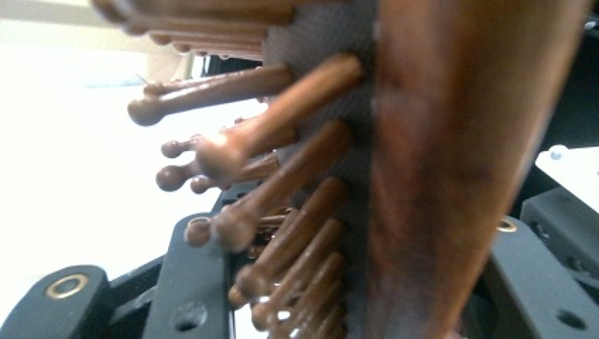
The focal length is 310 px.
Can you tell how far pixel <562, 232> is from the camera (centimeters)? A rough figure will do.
12cm.
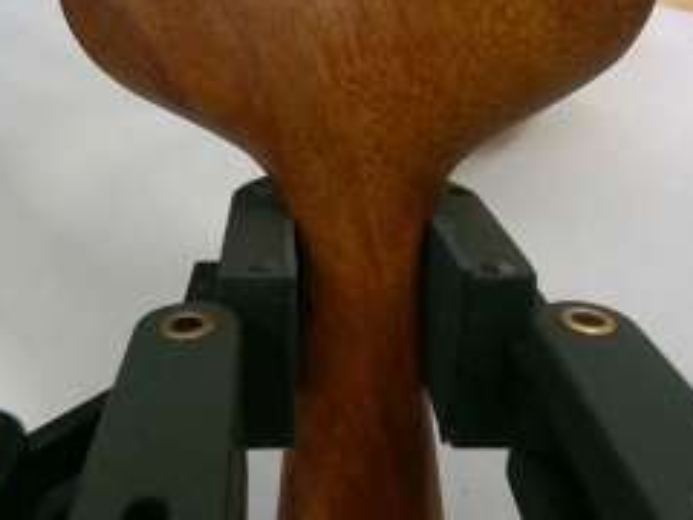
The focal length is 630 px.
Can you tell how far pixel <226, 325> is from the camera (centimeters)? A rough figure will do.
7cm.
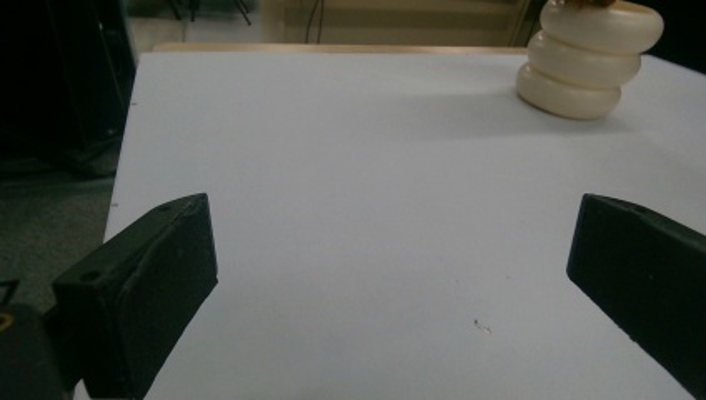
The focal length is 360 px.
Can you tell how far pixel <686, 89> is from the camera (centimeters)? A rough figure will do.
51cm.
